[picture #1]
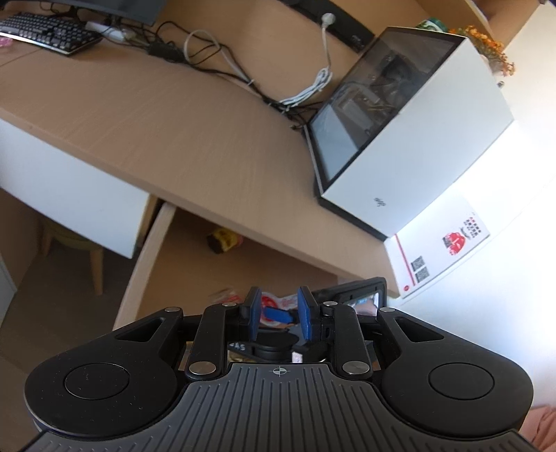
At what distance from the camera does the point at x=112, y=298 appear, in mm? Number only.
833

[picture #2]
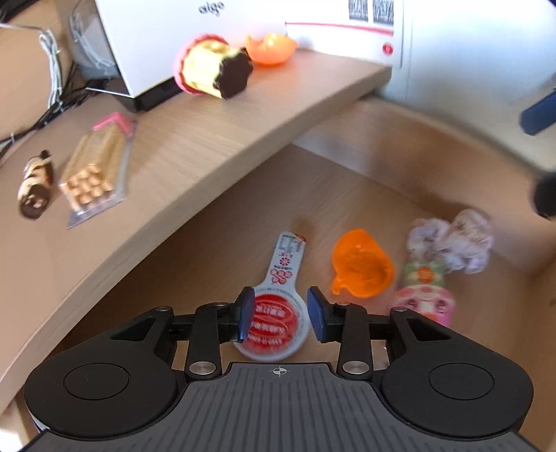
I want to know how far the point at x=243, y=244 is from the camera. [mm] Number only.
253

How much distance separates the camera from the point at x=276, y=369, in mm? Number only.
61

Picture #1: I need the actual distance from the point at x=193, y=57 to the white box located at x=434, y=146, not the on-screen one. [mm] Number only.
659

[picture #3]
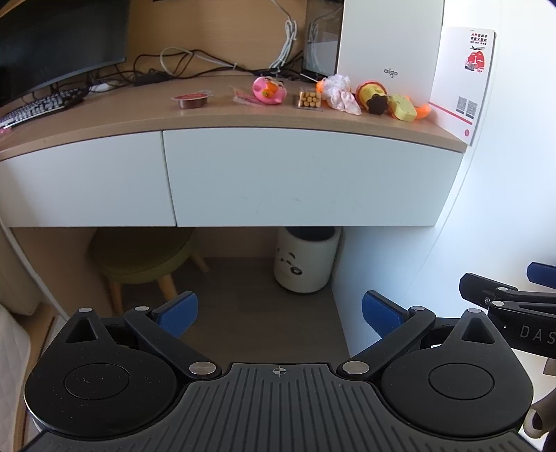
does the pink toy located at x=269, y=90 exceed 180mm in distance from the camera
Yep.

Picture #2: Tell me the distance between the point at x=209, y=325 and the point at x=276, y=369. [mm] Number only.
31

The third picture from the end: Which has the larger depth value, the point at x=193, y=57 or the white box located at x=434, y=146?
point at x=193, y=57

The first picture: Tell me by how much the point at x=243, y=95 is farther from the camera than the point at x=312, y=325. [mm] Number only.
544

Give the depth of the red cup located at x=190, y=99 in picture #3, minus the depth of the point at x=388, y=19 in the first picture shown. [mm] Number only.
-208

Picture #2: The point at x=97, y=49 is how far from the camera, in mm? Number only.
175

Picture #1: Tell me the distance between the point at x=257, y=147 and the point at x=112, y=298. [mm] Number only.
809

